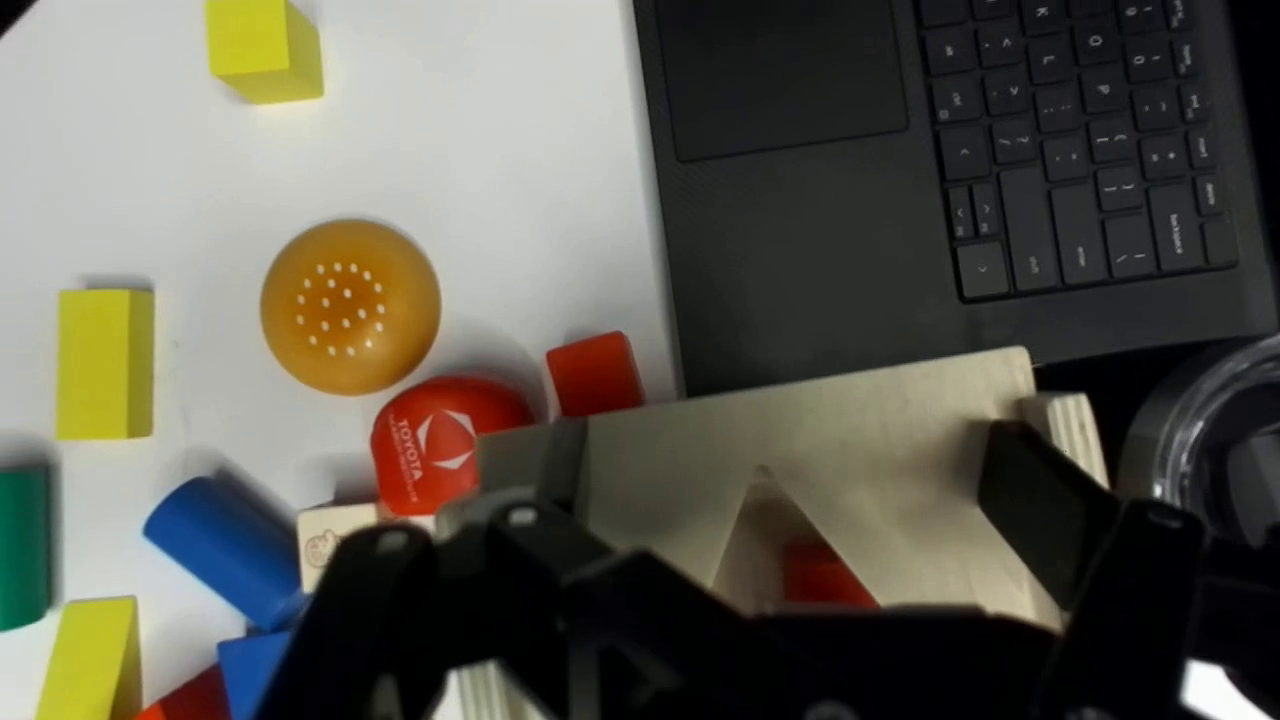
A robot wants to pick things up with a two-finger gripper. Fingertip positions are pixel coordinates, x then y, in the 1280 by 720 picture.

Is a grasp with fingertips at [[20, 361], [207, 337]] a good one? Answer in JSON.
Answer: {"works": true}

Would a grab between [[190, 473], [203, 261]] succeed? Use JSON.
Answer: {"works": false, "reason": "misses"}

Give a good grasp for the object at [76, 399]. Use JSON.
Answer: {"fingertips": [[52, 364], [173, 365]]}

